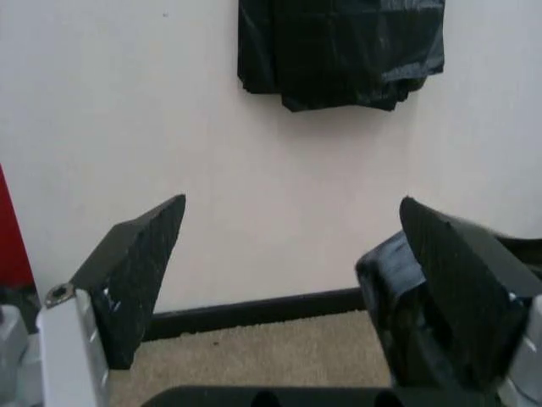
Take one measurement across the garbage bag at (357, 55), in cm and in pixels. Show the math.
Physical size ≈ 35.7 cm
Opposite edges: (238, 55), (443, 55)
Apparent size = 443 - 238 = 205 px
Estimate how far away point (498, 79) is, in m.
0.580
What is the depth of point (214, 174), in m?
0.525
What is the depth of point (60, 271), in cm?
52.4
